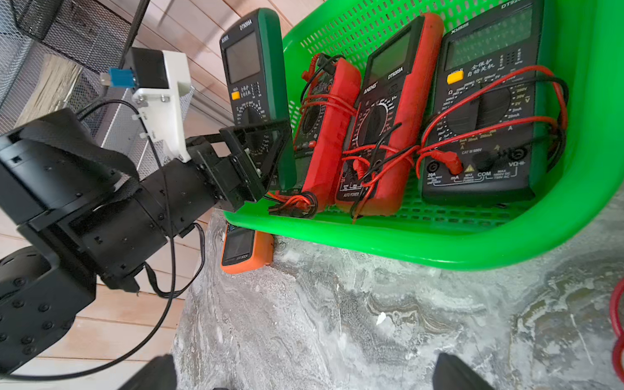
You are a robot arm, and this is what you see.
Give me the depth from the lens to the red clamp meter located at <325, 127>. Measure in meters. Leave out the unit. 0.33
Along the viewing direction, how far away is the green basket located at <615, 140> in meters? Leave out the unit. 0.12
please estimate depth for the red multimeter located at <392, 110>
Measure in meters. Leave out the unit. 0.27
